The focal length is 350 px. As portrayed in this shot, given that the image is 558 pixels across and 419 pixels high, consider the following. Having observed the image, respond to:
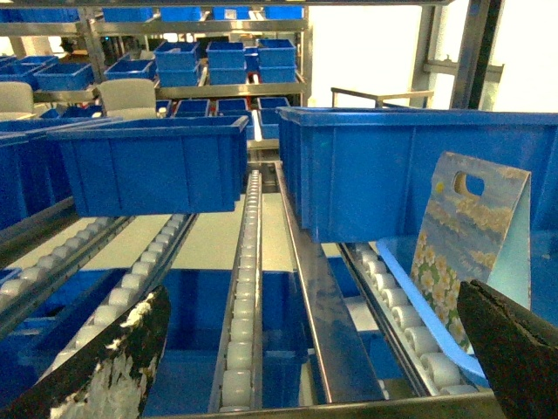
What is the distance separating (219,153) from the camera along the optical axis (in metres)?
0.656

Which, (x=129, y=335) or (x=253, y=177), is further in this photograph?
(x=253, y=177)

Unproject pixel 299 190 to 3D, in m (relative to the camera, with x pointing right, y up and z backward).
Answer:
(0.017, 0.037, -0.507)

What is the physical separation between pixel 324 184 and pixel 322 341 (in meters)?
0.216

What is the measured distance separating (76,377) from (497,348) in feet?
0.310

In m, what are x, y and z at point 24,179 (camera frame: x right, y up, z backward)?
(-0.466, 0.065, -0.612)

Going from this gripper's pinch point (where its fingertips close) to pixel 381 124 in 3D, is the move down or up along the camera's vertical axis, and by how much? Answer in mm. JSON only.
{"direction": "up", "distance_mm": 132}

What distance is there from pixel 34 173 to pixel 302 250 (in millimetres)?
538

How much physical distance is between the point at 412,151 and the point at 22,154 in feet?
2.108

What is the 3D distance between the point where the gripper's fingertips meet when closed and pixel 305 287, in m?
0.267

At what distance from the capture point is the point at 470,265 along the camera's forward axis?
289 mm

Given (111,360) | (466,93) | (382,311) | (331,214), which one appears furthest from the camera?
(466,93)

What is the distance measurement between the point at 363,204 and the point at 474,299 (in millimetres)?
366

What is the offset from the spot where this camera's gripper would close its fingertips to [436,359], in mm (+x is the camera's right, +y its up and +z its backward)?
(113, -95, -183)

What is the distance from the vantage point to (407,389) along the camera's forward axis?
29.4cm

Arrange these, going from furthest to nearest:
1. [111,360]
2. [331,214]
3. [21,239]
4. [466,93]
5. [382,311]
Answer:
[466,93]
[21,239]
[331,214]
[382,311]
[111,360]

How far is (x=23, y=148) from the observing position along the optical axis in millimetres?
606

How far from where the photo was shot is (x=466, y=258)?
11.59 inches

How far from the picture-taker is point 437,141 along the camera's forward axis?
1.423 feet

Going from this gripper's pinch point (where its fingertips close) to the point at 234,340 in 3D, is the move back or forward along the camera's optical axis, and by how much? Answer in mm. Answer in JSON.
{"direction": "forward", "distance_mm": 228}

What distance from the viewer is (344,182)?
44.4 centimetres

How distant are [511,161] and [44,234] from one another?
759mm

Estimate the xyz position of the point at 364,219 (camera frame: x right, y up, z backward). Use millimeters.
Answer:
(101, -5, -465)

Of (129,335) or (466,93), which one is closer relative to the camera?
(129,335)

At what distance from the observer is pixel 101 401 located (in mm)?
68

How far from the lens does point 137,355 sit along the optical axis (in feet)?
0.261

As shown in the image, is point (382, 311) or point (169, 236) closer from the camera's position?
point (382, 311)
